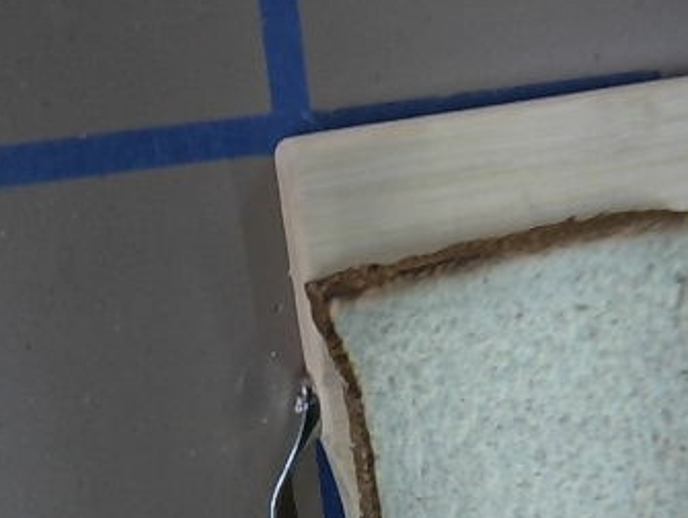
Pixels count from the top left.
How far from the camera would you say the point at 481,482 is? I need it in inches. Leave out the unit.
10.0

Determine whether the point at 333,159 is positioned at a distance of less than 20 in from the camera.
Yes.

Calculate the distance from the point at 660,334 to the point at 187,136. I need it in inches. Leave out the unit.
5.3

